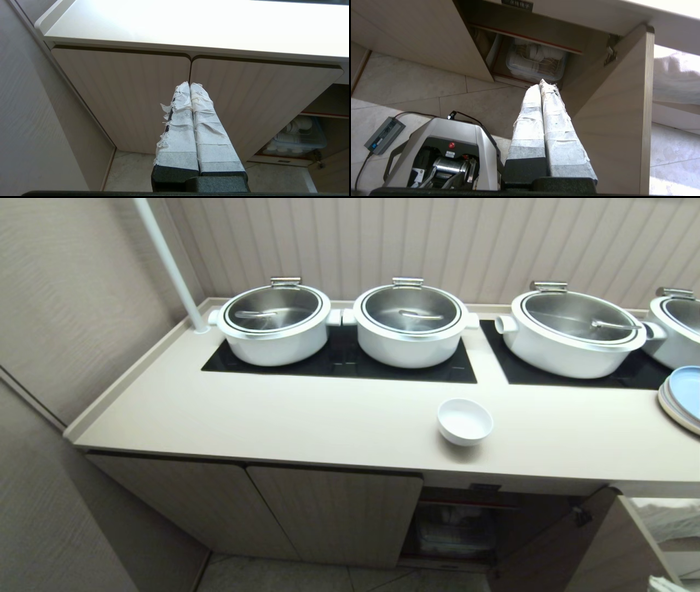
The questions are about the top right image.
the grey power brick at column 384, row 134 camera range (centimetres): 105
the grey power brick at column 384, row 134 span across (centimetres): 11
